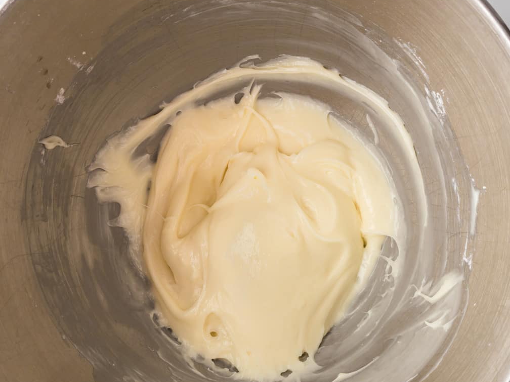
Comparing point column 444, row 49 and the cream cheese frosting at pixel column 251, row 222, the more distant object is the cream cheese frosting at pixel column 251, row 222.
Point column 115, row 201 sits forty-two centimetres from the camera.
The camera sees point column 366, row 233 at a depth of forty-three centimetres.
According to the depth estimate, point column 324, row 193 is forty-three centimetres from the camera.
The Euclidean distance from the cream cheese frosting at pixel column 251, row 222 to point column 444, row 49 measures twelve centimetres.
